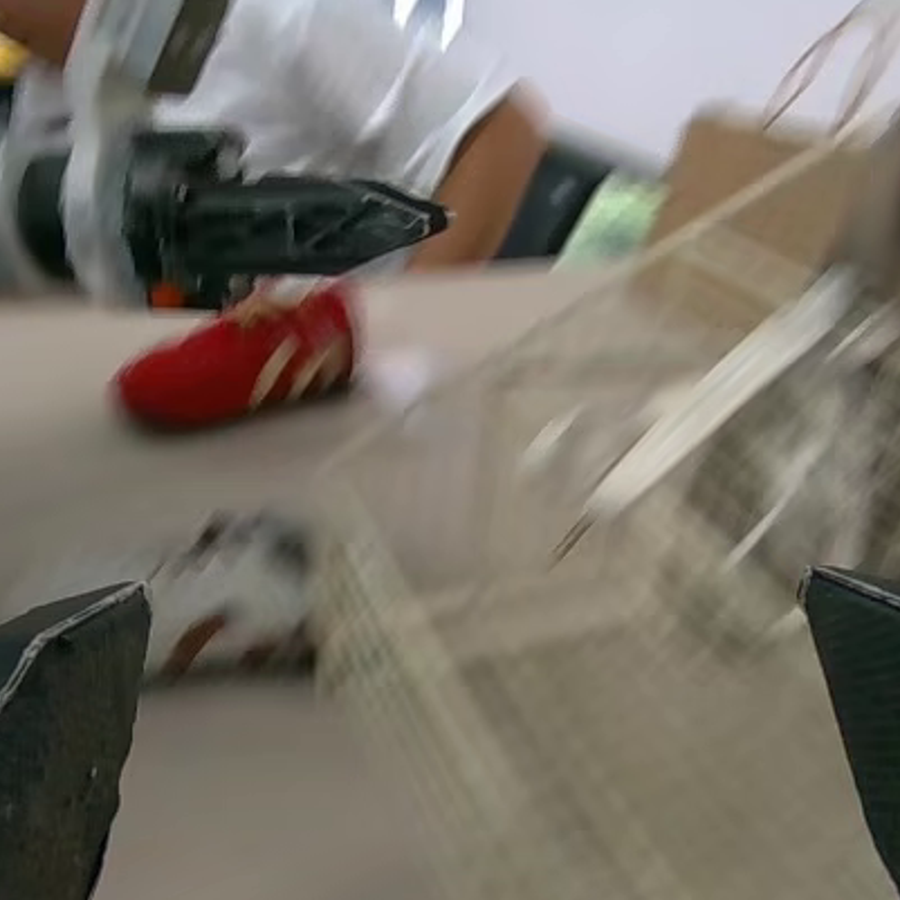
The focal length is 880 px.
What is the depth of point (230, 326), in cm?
50.8
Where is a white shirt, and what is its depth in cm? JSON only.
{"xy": [331, 93], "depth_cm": 83.8}
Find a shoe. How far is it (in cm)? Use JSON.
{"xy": [265, 355], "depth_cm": 50.6}
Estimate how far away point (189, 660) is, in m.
0.35
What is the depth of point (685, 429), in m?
0.23
